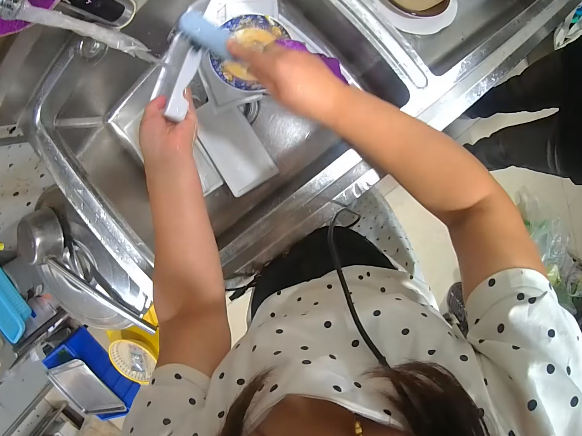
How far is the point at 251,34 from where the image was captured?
1.654 feet

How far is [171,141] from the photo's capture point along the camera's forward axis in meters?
0.341

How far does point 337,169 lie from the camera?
0.451 m

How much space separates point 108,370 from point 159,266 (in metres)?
1.243

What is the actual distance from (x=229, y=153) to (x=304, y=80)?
1.100 feet

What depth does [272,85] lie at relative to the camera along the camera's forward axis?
1.097 feet

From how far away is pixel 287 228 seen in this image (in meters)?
0.475

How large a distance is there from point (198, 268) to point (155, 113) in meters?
0.203

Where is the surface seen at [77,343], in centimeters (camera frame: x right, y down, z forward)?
(-99.2, 60.0, 110.5)

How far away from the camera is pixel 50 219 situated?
59.6cm

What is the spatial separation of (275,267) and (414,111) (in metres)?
0.325

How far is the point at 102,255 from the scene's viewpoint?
64.6cm

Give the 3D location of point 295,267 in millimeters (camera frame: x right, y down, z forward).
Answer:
(7, 76, 472)

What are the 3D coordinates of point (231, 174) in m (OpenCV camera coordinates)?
(-0.121, -0.091, 0.622)

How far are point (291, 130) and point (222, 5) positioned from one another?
1.033ft

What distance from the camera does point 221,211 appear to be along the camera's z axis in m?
0.671

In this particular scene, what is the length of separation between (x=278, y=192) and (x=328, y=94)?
359 mm

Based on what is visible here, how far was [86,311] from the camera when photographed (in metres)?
0.733
